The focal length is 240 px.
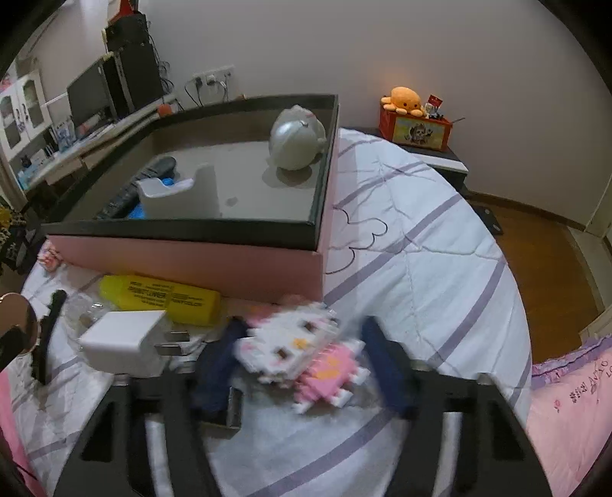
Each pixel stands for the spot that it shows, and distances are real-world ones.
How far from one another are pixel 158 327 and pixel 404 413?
0.369 feet

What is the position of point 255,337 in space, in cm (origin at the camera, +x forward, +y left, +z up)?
(9.6, 2.0, -3.2)

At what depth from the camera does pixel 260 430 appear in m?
0.083

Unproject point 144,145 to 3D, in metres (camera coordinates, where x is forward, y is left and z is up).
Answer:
(0.255, 0.226, 0.167)

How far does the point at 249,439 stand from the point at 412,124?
111.7cm

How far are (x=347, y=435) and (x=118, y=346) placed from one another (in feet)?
0.363

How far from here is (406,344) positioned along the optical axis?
10.3 cm

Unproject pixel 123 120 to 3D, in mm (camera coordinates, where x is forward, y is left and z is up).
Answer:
(652, 760, 605)

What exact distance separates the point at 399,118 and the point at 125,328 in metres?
1.085

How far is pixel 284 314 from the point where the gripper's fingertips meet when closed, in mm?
32

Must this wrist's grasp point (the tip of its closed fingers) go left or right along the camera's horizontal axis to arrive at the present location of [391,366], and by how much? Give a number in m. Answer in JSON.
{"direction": "right", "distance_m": 0.032}

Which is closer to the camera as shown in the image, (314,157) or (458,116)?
(314,157)

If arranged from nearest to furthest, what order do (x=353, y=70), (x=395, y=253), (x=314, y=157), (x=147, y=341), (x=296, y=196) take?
1. (x=147, y=341)
2. (x=395, y=253)
3. (x=296, y=196)
4. (x=314, y=157)
5. (x=353, y=70)

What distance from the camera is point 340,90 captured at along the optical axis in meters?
0.908

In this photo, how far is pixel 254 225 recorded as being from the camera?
0.282 ft

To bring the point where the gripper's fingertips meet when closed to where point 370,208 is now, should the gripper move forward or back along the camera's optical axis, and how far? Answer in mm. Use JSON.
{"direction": "forward", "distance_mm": 39}

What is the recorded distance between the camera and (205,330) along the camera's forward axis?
11.7 centimetres

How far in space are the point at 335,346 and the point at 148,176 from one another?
0.785ft

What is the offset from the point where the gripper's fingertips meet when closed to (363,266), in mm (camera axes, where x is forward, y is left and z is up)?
(7, -35, 34)

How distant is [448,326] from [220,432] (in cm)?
12.7

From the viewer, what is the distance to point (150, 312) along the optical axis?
0.103 metres

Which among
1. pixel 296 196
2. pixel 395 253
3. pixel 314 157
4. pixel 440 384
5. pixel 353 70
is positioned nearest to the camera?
pixel 440 384

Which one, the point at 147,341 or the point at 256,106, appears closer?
the point at 147,341

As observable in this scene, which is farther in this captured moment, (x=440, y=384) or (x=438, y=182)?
(x=438, y=182)

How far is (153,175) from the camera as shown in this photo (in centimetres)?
20.0

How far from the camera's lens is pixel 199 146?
271 mm

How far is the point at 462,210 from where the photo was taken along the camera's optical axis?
0.543 feet
